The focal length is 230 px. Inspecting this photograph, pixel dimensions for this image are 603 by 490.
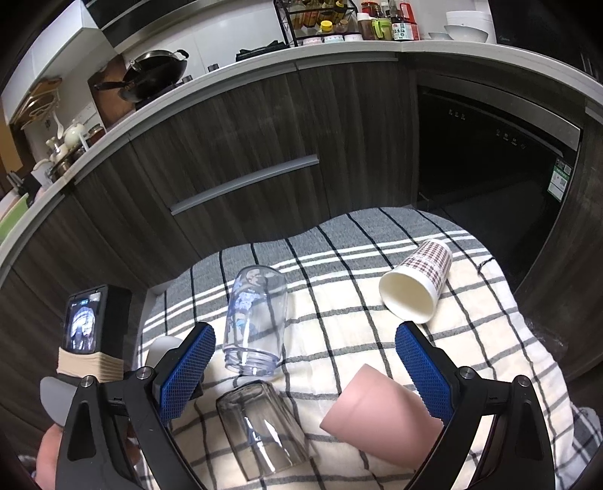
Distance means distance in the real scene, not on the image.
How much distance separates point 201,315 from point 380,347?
264mm

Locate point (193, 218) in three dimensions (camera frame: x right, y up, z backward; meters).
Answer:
(-0.434, 0.157, -0.822)

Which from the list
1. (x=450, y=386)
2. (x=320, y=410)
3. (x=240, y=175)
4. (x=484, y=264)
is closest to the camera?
(x=450, y=386)

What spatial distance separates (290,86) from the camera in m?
0.57

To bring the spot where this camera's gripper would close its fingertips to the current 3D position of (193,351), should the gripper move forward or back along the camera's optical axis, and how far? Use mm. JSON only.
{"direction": "back", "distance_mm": 43}

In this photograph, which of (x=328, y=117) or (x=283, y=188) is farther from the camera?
(x=283, y=188)

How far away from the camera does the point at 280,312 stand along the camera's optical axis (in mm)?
259

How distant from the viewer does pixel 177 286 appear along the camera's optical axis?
386 mm

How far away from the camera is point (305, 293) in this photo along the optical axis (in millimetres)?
318

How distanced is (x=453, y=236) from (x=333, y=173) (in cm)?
59.5

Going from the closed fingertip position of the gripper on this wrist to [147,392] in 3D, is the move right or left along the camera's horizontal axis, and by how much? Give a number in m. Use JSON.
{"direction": "left", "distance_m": 0.057}

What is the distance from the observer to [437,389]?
6.6 centimetres

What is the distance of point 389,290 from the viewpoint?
0.26 metres

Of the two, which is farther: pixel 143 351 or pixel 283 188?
pixel 283 188

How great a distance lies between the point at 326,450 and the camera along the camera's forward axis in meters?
0.17

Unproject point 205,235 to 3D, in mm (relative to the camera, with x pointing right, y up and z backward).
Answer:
(-403, 98, -883)

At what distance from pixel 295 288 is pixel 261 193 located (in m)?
0.59

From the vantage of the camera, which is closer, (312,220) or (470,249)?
(470,249)

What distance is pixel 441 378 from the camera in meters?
0.07

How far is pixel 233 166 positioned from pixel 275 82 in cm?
31.9

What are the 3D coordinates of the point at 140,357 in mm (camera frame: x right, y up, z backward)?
(-275, -165, -290)

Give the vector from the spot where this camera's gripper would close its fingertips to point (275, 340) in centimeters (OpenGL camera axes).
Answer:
(-3.2, -5.0, -10.8)

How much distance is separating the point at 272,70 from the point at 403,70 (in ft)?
1.49

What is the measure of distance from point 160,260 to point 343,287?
0.93m

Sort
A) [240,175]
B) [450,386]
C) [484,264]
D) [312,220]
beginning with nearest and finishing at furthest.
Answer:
[450,386], [484,264], [240,175], [312,220]

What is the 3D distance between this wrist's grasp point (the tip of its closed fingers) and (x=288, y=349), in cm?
15.4

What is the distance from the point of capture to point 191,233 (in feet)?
2.83
